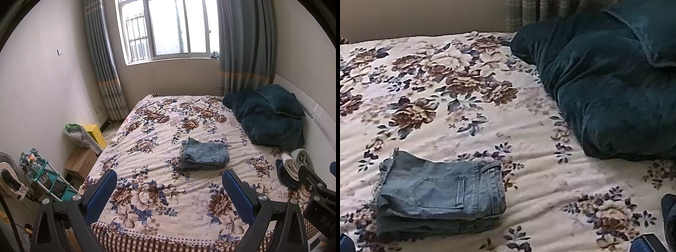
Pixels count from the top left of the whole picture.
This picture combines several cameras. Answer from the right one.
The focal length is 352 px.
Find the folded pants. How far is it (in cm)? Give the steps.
Position in the image: (440, 196)
Edge pixels: (375, 193), (505, 196)
Size in pixels = sqrt((505 - 375)^2 + (196 - 193)^2) = 130 px
Actual size: about 31.0 cm
Depth = focal length * actual size / size in pixels = 352 * 31.0 / 130 = 83.9 cm
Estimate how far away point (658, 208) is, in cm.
88.4
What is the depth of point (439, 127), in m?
1.153
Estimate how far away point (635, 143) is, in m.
0.975
